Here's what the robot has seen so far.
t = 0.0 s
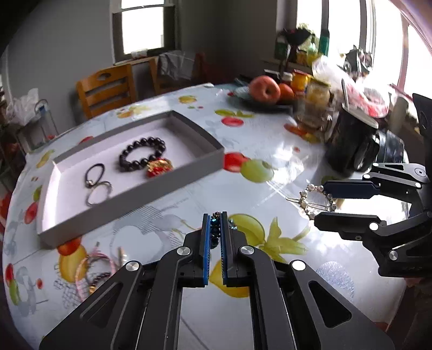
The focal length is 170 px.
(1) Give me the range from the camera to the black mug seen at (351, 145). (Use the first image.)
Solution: 8.3 inches.
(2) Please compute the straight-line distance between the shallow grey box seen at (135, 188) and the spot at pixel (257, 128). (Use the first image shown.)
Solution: 11.3 inches.
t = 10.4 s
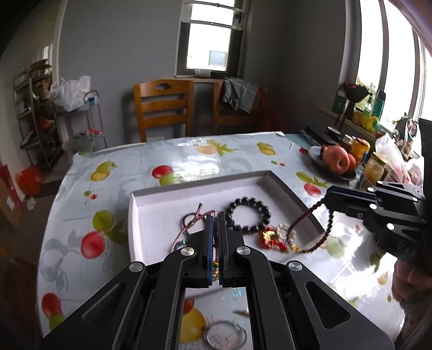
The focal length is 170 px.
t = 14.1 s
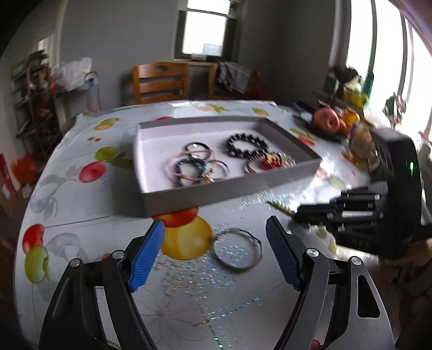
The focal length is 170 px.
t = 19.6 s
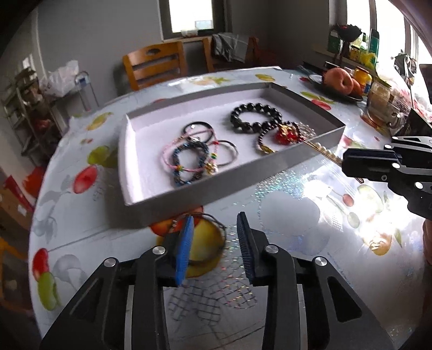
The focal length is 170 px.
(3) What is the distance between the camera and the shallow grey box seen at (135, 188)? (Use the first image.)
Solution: 6.7 inches.
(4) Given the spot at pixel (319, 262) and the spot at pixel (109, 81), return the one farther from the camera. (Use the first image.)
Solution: The spot at pixel (109, 81).
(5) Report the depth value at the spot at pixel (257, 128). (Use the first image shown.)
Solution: 13.9 inches.
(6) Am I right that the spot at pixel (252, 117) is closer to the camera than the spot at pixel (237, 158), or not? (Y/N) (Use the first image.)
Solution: N.
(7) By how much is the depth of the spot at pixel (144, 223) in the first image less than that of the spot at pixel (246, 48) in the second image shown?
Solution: 31.9 inches.
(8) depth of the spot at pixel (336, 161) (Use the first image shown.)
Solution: 9.6 inches.
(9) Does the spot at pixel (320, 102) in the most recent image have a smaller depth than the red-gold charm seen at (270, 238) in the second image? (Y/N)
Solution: N.
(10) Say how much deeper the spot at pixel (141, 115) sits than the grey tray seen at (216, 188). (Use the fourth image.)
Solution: 3.8 inches.
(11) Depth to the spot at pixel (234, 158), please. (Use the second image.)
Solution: 17.8 inches.
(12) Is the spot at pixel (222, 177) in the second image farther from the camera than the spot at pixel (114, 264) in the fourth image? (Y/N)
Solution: Y.
